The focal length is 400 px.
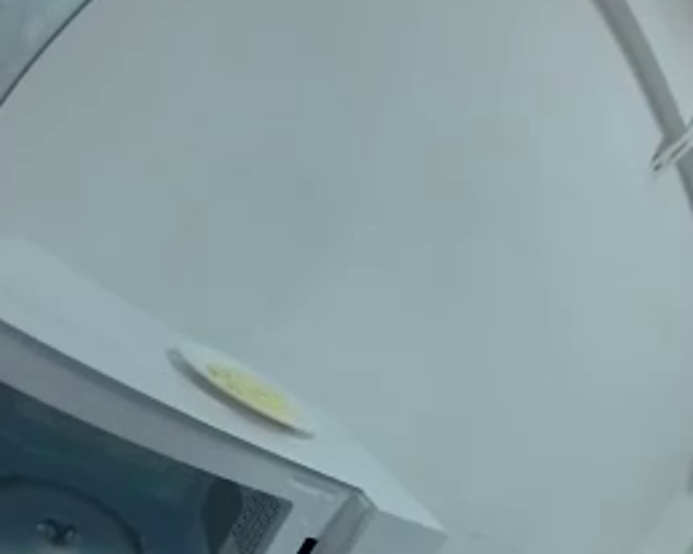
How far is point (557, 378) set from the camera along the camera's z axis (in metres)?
0.861

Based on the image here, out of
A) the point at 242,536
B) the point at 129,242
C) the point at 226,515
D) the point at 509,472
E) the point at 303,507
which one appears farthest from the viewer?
the point at 509,472

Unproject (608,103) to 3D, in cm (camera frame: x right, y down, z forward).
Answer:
(57.9, -45.9, 86.3)

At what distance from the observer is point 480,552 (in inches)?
32.10

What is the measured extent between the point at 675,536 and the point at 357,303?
5.726 ft

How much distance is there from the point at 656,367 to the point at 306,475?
1.243m

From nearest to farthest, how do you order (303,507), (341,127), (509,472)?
(303,507) < (341,127) < (509,472)

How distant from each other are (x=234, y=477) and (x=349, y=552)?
0.351 feet

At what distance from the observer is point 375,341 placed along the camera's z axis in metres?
0.708

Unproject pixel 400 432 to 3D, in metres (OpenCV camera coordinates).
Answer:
(0.094, 0.291, 0.730)

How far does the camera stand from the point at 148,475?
472 mm

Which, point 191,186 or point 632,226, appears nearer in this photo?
point 191,186

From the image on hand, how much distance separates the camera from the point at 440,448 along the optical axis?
2.500 ft

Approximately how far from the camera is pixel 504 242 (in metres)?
0.786

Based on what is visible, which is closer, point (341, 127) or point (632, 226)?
point (341, 127)

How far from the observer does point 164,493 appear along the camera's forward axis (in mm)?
474

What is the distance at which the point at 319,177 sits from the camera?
0.669m

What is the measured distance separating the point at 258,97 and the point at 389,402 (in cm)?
54.1

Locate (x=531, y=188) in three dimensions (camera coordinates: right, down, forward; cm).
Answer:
(36.1, -19.8, 80.0)

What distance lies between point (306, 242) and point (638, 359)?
98.6cm

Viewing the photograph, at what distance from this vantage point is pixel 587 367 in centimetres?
89.6

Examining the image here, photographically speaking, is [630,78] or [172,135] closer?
[172,135]

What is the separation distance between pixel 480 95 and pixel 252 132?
1.342 feet
